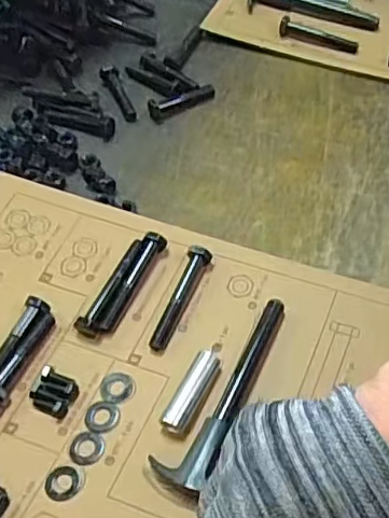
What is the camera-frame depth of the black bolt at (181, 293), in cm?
39.6
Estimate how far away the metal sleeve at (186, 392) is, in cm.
36.4
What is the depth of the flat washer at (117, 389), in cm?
36.9
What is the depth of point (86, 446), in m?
0.35
